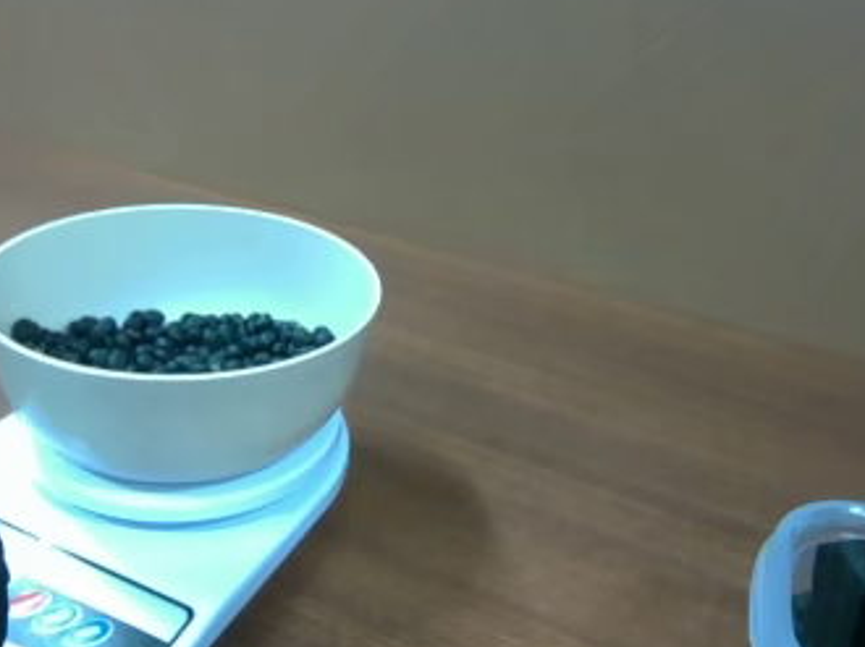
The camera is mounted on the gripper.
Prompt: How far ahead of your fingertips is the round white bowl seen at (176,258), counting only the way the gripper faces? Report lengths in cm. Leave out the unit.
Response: 32.4

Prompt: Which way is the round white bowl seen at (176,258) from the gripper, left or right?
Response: left

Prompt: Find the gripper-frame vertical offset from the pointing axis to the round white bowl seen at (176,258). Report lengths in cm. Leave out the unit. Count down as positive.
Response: 10.4

